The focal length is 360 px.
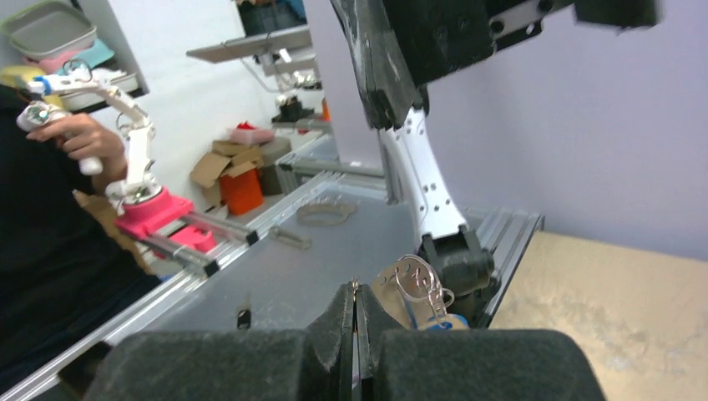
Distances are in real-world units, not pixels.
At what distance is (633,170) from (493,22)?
0.529 m

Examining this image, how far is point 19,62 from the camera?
194.7cm

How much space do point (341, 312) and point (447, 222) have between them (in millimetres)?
375

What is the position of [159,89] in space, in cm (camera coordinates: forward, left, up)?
(229.4, 128.1, 73.7)

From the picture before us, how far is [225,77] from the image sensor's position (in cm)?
263.2

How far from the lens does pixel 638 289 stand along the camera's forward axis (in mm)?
508

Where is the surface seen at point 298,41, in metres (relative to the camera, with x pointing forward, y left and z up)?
(1.095, 0.189, 0.497)

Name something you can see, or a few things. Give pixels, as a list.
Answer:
- blue-tagged key (449, 322)

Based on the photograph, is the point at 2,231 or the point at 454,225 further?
the point at 2,231

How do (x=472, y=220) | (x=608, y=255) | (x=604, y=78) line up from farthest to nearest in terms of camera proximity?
1. (x=472, y=220)
2. (x=608, y=255)
3. (x=604, y=78)

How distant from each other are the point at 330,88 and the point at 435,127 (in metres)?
0.423

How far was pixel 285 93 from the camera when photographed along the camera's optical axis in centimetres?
163.3

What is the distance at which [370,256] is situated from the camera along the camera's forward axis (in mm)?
681

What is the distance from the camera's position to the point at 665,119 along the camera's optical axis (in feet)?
1.635

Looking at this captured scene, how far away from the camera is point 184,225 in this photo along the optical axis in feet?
3.037

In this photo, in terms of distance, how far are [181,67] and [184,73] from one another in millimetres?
40

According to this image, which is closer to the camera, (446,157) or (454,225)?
(454,225)

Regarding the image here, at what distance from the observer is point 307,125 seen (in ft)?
5.190
